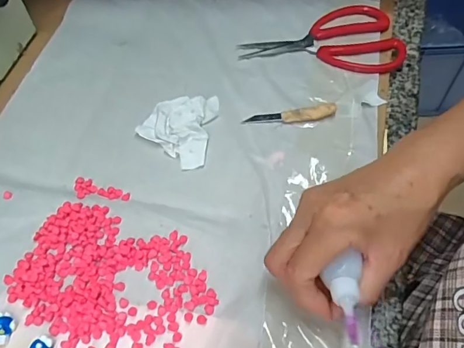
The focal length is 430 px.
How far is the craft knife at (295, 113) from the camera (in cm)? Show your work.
Edge pixels: (241, 122), (337, 106)
Physical span parallel to the image plane: about 8.8 cm
Span in pixels = sqrt((337 - 241)^2 + (122 - 106)^2) = 97 px
Distance from the camera = focal length * physical span / span in pixels = 430 * 8.8 / 97 = 39.0 cm
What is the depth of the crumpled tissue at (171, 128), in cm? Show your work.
Edge pixels: (135, 131), (218, 98)
Physical span parallel to the image plane: about 8.1 cm
Span in pixels = sqrt((218 - 135)^2 + (131 - 98)^2) = 89 px
Distance from the camera = focal length * physical span / span in pixels = 430 * 8.1 / 89 = 39.1 cm
